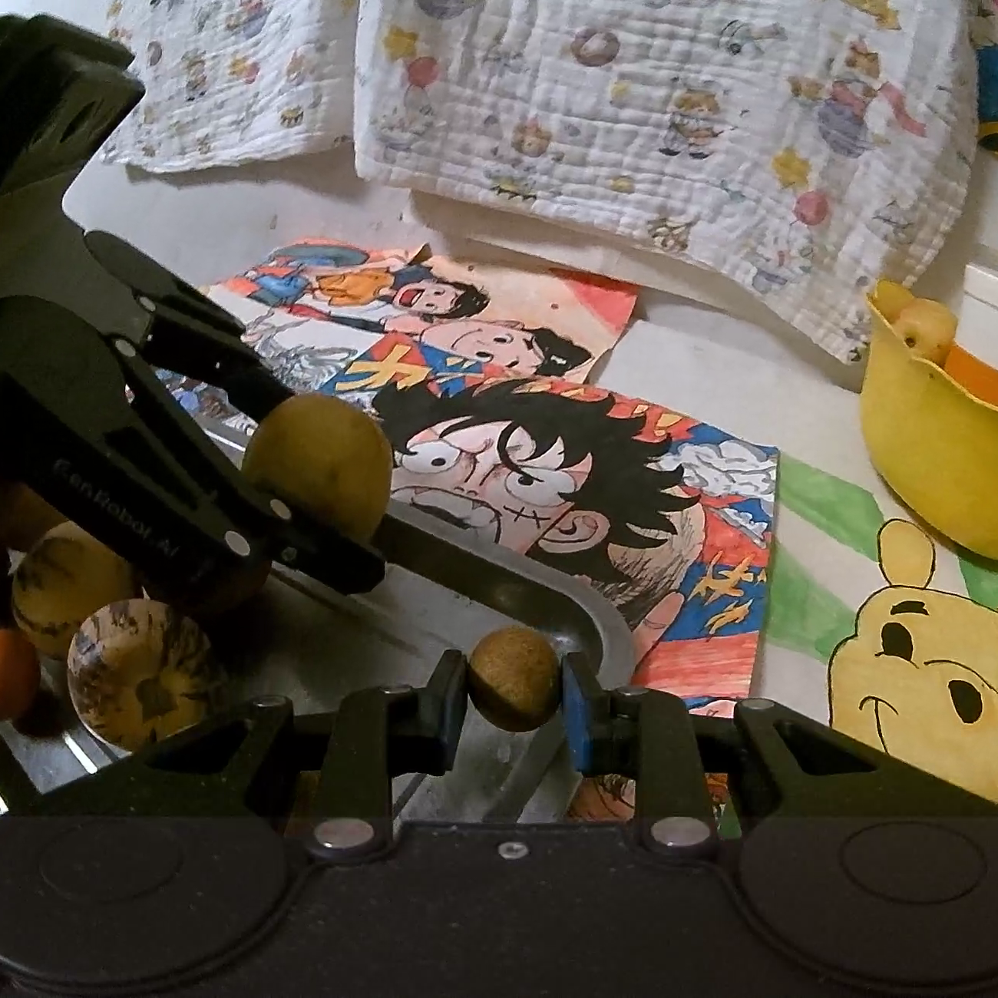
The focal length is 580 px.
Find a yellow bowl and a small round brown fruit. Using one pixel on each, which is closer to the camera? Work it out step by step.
Yellow bowl: at (966, 477), depth ≈ 22.7 cm
Small round brown fruit: at (513, 678), depth ≈ 13.6 cm
Depths: 13.6 < 22.7
Closer: small round brown fruit
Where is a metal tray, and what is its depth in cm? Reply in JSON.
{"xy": [567, 615], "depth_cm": 20.8}
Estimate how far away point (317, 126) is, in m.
0.408
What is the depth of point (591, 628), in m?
0.201
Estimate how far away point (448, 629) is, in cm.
20.9
